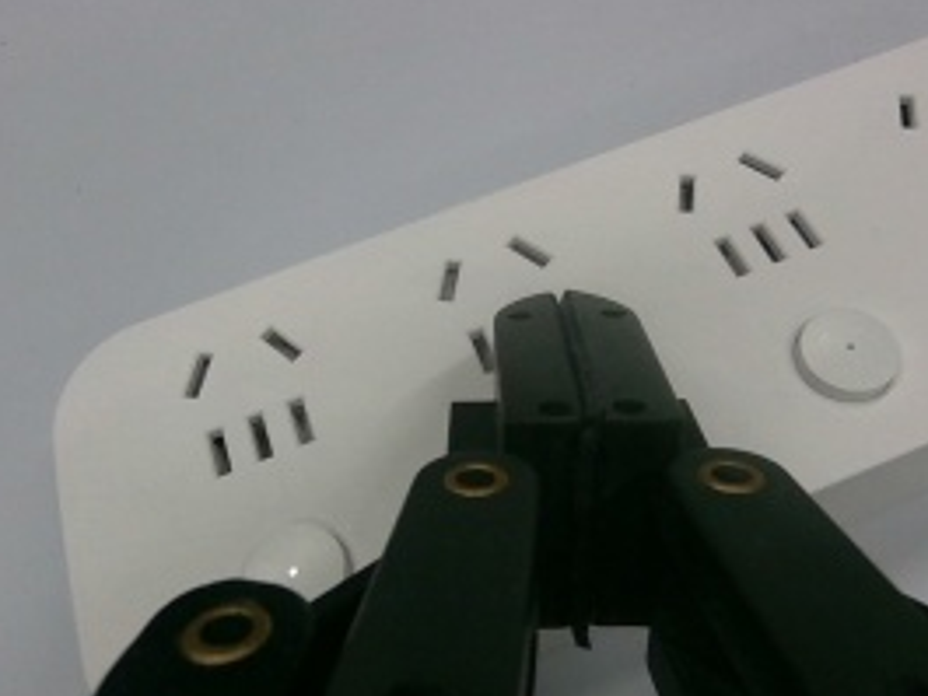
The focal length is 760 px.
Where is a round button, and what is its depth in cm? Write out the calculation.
Location: (845, 354)
Edges: (796, 354), (898, 354)
Apparent size = 898 − 796 = 102 px
True size ≈ 1.4 cm
Distance = focal length × true size ÷ apparent size = 760 × 1.4 ÷ 102 = 10.4 cm
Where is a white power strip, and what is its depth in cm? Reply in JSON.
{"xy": [922, 253], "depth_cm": 11.9}
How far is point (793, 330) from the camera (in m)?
0.12
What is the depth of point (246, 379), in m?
0.12
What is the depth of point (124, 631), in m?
0.10
